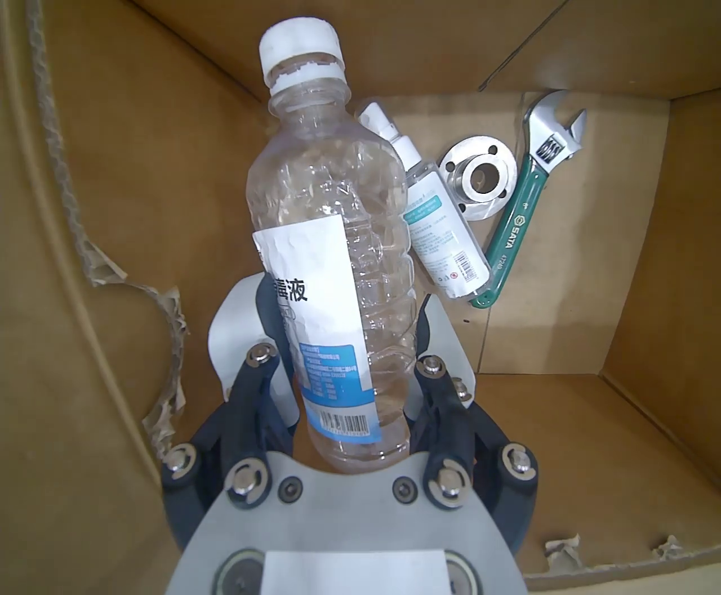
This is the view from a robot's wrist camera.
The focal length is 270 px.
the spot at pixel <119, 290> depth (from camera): 8.7cm
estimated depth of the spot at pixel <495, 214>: 19.7cm
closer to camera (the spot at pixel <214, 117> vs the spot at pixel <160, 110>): The spot at pixel <160, 110>
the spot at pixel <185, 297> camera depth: 11.8cm
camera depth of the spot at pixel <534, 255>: 20.4cm
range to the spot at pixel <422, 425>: 8.4cm
